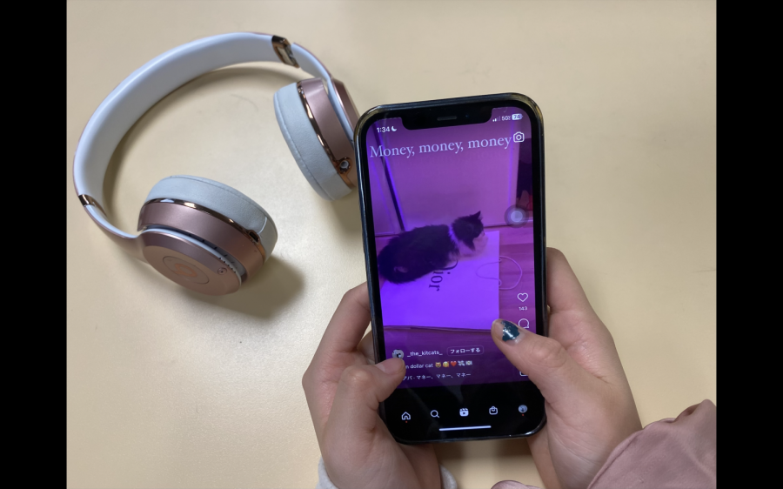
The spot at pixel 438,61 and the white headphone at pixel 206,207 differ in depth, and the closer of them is the white headphone at pixel 206,207.
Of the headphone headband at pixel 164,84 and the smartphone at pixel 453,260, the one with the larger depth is the headphone headband.
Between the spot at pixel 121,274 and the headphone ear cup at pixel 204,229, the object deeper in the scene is the spot at pixel 121,274.
